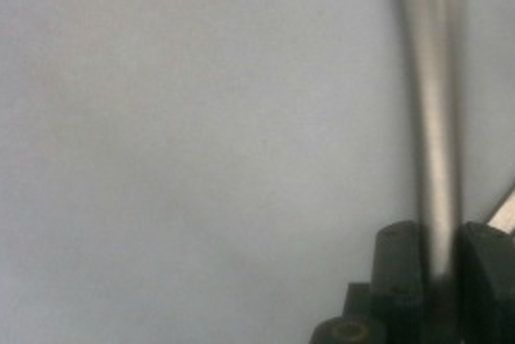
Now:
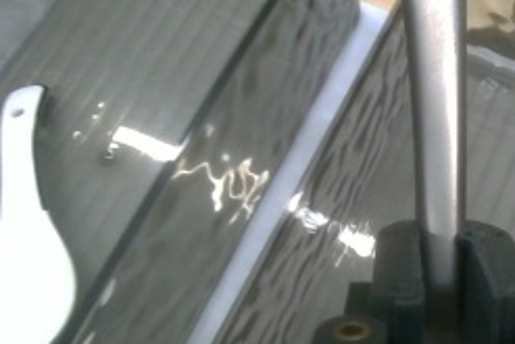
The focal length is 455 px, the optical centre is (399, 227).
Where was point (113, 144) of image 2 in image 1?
out of view
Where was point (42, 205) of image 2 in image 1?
out of view
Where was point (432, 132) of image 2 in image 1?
moved
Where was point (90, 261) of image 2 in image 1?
out of view
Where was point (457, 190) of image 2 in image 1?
moved
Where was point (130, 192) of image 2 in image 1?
out of view
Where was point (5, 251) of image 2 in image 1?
out of view
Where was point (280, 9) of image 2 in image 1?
out of view
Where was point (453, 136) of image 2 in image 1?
moved
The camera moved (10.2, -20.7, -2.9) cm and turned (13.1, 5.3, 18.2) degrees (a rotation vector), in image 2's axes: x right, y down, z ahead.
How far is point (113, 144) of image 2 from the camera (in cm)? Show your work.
In image 1: out of view, so can't triangulate
Estimated depth: about 21.4 cm
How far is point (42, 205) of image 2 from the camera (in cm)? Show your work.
In image 1: out of view, so can't triangulate
Estimated depth: about 19.2 cm
